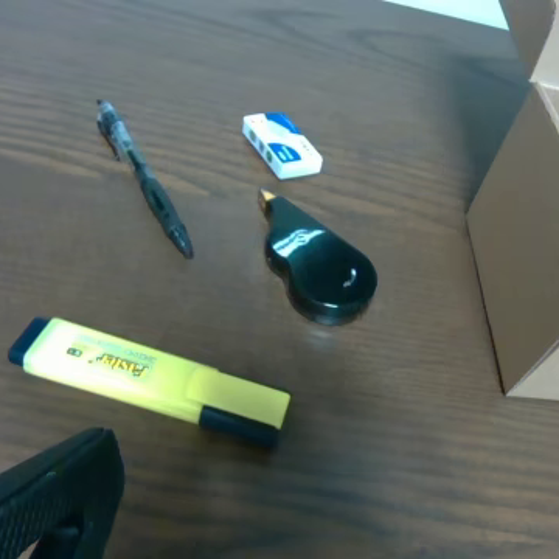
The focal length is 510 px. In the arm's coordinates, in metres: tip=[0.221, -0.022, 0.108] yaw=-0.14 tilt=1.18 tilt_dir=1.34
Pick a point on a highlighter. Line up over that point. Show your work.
Highlighter: pixel (62, 351)
Going straight down, the gripper lands: below the picture
Gap right in the picture: about -0.096 m
Gap up in the picture: about 0.074 m
Picture right, in the arm's axes = (cos(yaw), sin(yaw)) = (cos(-0.14), sin(-0.14)) = (0.990, -0.140)
Picture up, in the arm's axes = (-sin(yaw), cos(yaw)) = (0.140, 0.990)
Move = gap right * picture right + gap up * picture up = -0.096 * (0.990, -0.140) + 0.074 * (0.140, 0.990) = (-0.085, 0.087) m
New position = tip + move = (0.221, -0.022) + (-0.085, 0.087) = (0.136, 0.065) m
Length of the move = sqrt((-0.085)^2 + 0.087^2) = 0.122 m
Lined up to begin with (within 0.02 m)? 0.122 >= 0.02, so no
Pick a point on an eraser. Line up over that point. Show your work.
Eraser: pixel (284, 148)
Going straight down, the gripper lands: below the picture
Gap right in the picture: about -0.019 m
Gap up in the picture: about 0.233 m
Picture right, in the arm's axes = (cos(yaw), sin(yaw)) = (cos(-0.14), sin(-0.14)) = (0.990, -0.140)
Picture up, in the arm's axes = (-sin(yaw), cos(yaw)) = (0.140, 0.990)
Move = gap right * picture right + gap up * picture up = -0.019 * (0.990, -0.140) + 0.233 * (0.140, 0.990) = (0.014, 0.233) m
New position = tip + move = (0.221, -0.022) + (0.014, 0.233) = (0.235, 0.211) m
Length of the move = sqrt(0.014^2 + 0.233^2) = 0.233 m
Lined up to begin with (within 0.02 m)? 0.233 >= 0.02, so no
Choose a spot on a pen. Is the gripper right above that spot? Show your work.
Pen: pixel (112, 126)
Going straight down, the gripper lands: below the picture
Gap right in the picture: about -0.125 m
Gap up in the picture: about 0.234 m
Picture right, in the arm's axes = (cos(yaw), sin(yaw)) = (cos(-0.14), sin(-0.14)) = (0.990, -0.140)
Picture up, in the arm's axes = (-sin(yaw), cos(yaw)) = (0.140, 0.990)
Move = gap right * picture right + gap up * picture up = -0.125 * (0.990, -0.140) + 0.234 * (0.140, 0.990) = (-0.091, 0.249) m
New position = tip + move = (0.221, -0.022) + (-0.091, 0.249) = (0.130, 0.227) m
Length of the move = sqrt((-0.091)^2 + 0.249^2) = 0.265 m
Lined up (within 0.02 m)? 0.265 >= 0.02, so no
